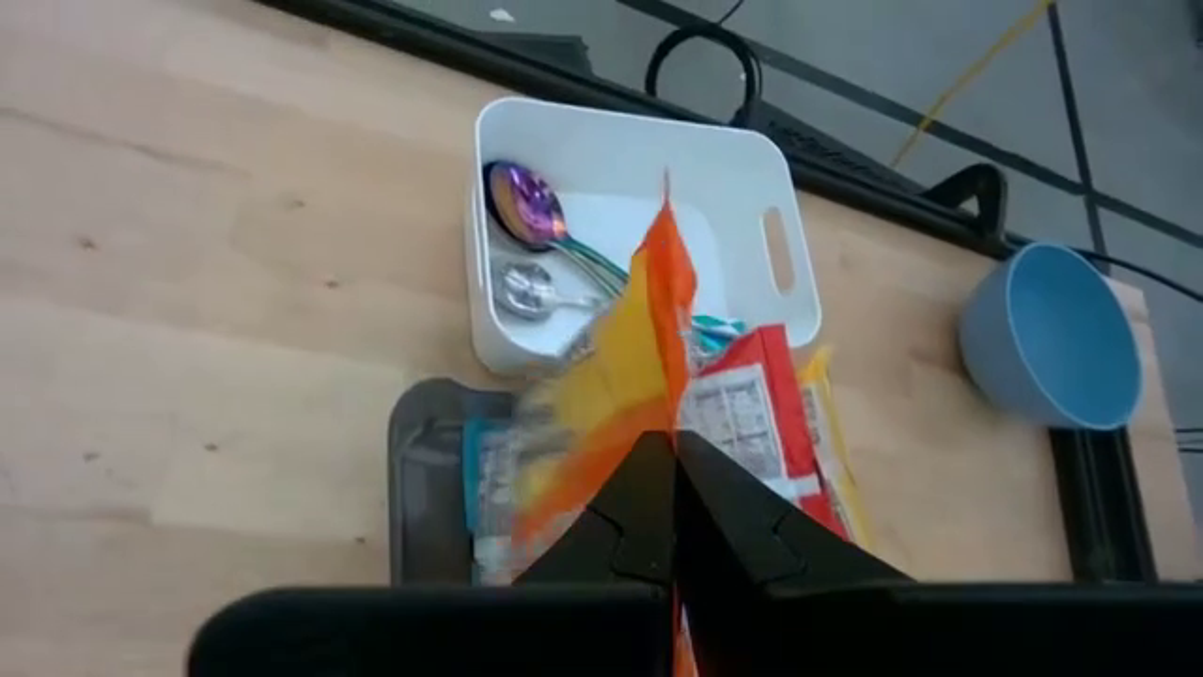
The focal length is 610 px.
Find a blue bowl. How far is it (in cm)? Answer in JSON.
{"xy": [1049, 356], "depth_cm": 51.6}
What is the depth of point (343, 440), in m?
0.320
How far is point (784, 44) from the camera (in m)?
1.917
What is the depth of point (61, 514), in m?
0.269
